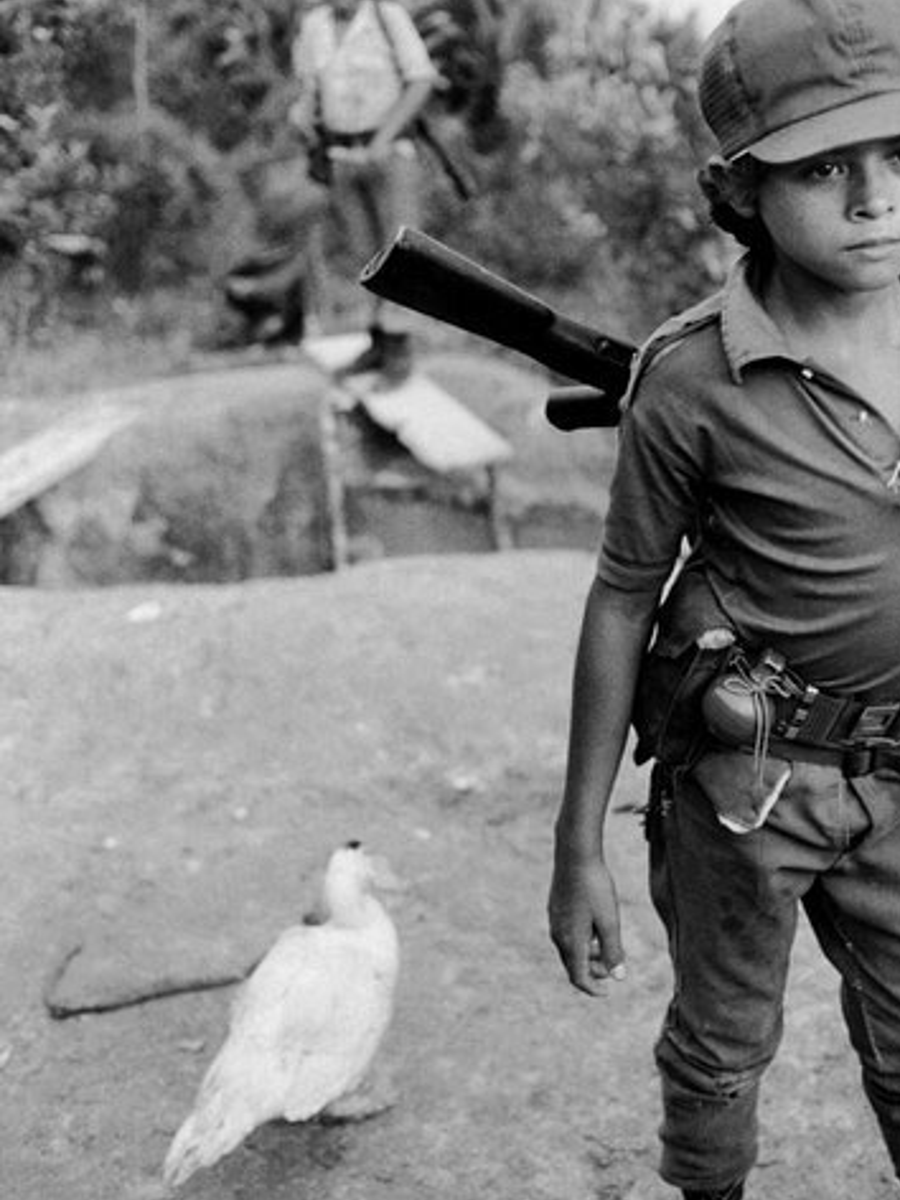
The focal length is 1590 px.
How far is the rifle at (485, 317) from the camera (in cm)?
185.8
